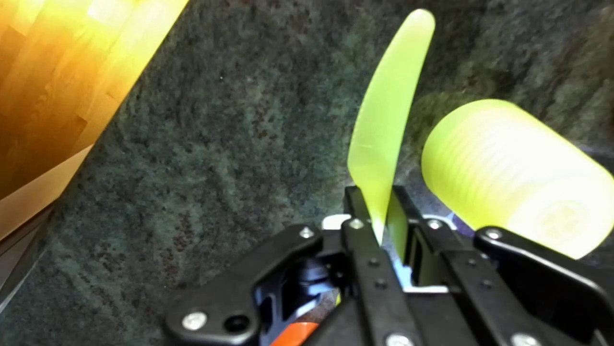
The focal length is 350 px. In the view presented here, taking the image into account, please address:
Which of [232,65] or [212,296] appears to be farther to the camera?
[232,65]

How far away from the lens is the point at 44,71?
3.526ft

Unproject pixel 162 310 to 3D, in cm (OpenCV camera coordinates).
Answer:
(-11.9, 11.0, 28.5)

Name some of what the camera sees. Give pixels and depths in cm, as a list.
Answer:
- yellow-green plastic knife (385, 110): 15.2 cm
- yellow-green cup (513, 168): 16.3 cm
- wooden floor (62, 71): 107.6 cm
- dark stone counter (216, 143): 22.8 cm

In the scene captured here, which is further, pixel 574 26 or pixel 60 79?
pixel 60 79

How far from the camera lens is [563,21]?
204mm

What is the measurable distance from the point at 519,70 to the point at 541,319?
0.541 ft

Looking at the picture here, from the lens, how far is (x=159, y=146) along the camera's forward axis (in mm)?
228

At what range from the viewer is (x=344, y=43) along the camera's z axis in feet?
0.673

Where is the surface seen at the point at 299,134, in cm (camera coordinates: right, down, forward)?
(-0.7, -2.6, 22.7)

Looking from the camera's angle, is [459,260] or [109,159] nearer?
[459,260]

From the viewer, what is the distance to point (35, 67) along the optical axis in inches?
42.14

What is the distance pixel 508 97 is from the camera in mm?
221

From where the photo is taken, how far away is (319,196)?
0.808 ft

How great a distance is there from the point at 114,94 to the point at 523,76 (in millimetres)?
1180

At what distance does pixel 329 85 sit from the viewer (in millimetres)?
215

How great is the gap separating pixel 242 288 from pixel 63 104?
130.1 centimetres

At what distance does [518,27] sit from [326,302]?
0.233m
